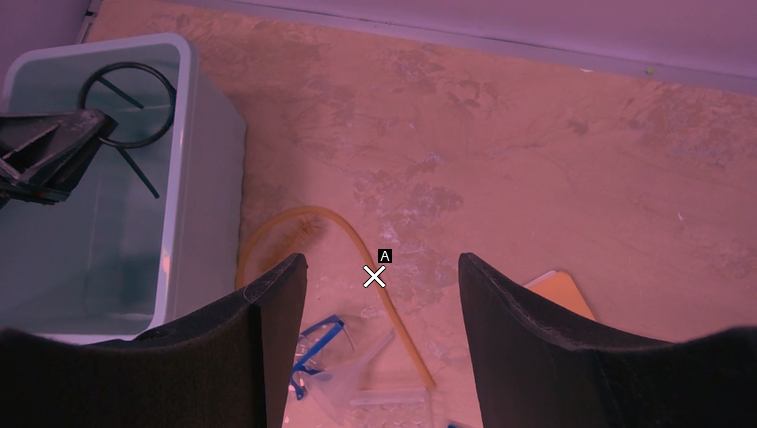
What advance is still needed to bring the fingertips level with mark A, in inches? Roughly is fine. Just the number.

5

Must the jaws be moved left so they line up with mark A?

yes

